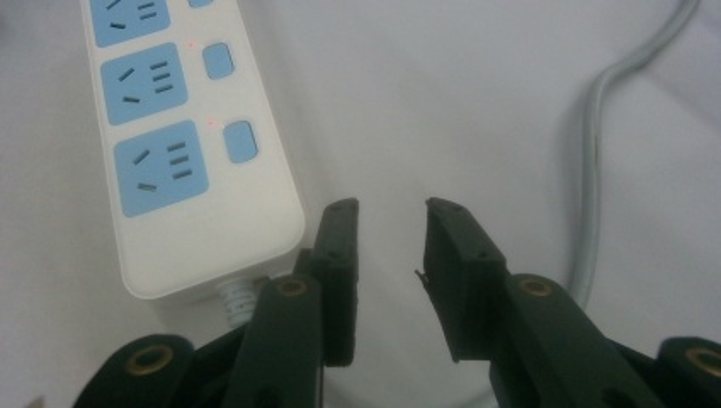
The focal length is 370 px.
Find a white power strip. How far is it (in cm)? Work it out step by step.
Location: (208, 216)
Edge pixels: (103, 154), (277, 128)
Size in pixels = √((277 - 103)² + (154 - 128)²) = 176 px
True size ≈ 7.1 cm
Distance from the camera = focal length · true size / size in pixels = 370 · 7.1 / 176 = 14.9 cm
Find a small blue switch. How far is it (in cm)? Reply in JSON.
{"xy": [216, 53], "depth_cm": 16.3}
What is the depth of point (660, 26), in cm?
19.8
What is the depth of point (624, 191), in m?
0.170
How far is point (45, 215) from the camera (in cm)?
17.2
